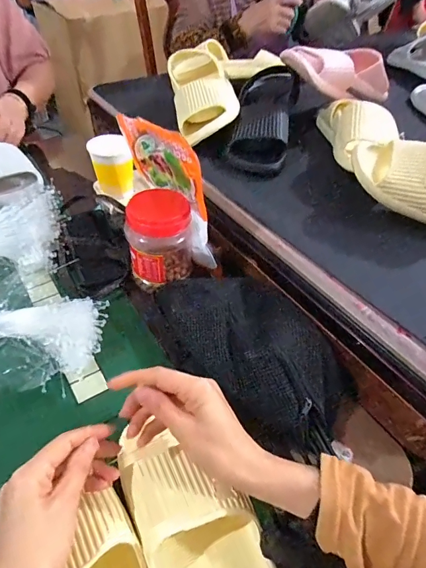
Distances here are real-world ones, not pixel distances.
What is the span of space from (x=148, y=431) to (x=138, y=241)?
26.4 cm

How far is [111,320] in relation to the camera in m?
0.528

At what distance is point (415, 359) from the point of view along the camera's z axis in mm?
383

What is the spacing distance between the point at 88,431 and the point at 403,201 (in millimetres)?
458

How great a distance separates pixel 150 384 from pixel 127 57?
192.6cm

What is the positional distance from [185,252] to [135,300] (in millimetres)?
103

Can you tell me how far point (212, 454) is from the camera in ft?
1.012

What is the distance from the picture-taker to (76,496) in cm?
29.6

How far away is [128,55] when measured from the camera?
1802 millimetres

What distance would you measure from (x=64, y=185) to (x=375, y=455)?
71.6cm

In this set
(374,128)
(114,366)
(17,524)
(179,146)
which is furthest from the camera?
(374,128)

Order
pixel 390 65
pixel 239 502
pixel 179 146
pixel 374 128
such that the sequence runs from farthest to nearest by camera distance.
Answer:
pixel 390 65
pixel 374 128
pixel 179 146
pixel 239 502

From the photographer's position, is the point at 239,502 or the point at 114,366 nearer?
the point at 239,502

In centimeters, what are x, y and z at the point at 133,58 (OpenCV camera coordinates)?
(-38.1, -108.6, 180.9)

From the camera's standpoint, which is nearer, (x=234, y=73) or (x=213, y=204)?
(x=213, y=204)

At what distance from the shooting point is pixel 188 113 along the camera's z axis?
66.2 cm

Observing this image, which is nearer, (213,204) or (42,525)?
(42,525)

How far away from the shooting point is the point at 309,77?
0.628 meters

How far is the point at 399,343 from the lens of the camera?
0.395 m

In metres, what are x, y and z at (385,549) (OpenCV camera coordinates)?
(0.130, 0.201, 0.284)

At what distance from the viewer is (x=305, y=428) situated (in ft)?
1.341

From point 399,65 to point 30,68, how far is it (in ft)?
2.998

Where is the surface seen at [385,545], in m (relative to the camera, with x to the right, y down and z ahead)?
(0.130, 0.198, 0.283)
